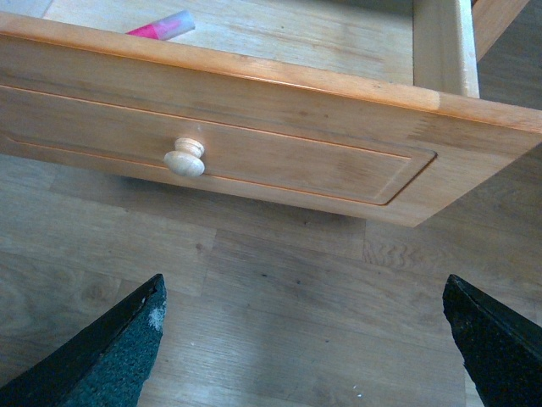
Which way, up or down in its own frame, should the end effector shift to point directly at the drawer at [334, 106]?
up
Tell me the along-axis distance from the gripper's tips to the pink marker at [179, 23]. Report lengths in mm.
261 millimeters
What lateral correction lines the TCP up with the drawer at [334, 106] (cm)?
right 2.2 centimeters
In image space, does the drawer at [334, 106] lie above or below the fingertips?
above
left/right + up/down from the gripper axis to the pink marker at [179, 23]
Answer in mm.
left 90 millimeters / up 63 millimeters
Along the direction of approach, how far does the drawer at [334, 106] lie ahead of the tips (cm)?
9.0 centimeters
